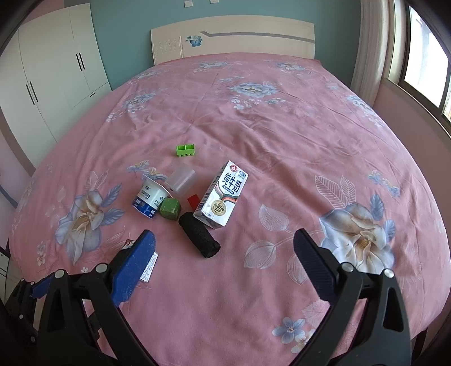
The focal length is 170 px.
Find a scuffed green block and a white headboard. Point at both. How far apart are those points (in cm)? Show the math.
Scuffed green block: pixel (169, 209), depth ≈ 29.9 cm
White headboard: pixel (235, 40), depth ≈ 131.2 cm
Offset in the image plane ≈ 154.0 cm
Depth offset = 131.2 - 29.9 = 101.3 cm
Straight-line distance = √(offset in the image plane² + depth offset²) = √(154.0² + 101.3²) = 184.3 cm
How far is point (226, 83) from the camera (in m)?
0.78
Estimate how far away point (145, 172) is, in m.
0.39
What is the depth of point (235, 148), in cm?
42.9
